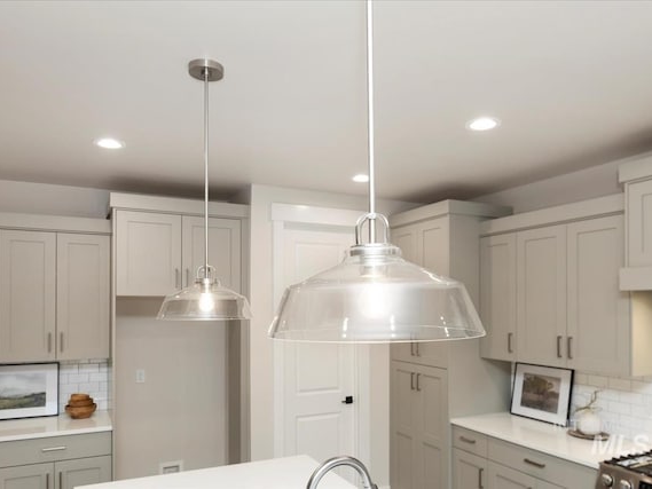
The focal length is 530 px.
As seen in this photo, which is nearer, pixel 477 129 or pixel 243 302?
pixel 243 302

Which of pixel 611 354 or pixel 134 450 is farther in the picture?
pixel 134 450

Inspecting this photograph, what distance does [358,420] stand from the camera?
4.23 meters

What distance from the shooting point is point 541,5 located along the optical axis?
1518 millimetres

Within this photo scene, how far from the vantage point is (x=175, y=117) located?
8.09 feet

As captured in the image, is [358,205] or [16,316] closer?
[16,316]

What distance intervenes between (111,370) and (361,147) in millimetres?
2359

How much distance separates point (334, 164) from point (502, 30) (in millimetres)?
1744

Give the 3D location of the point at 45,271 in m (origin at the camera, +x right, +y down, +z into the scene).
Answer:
(-1.88, 0.18, 3.56)

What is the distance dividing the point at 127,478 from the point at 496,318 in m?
2.91

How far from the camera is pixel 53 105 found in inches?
91.2

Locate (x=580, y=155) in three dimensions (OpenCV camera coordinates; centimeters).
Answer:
(149, -52, 310)

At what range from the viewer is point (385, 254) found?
0.87 meters

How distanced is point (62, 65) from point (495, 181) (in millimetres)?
2881

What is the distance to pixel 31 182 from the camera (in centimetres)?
382

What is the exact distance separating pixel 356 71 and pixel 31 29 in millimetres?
1084

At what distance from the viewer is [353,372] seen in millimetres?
4245

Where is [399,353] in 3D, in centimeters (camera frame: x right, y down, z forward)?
(60, 88, 430)

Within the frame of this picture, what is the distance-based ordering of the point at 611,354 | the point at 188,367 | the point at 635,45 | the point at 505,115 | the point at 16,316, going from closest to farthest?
the point at 635,45 → the point at 505,115 → the point at 611,354 → the point at 16,316 → the point at 188,367

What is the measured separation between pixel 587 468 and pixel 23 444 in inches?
126

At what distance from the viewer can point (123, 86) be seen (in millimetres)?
2104

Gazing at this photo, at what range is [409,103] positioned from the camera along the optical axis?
90.1 inches

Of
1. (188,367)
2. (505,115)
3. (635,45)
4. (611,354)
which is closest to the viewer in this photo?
(635,45)
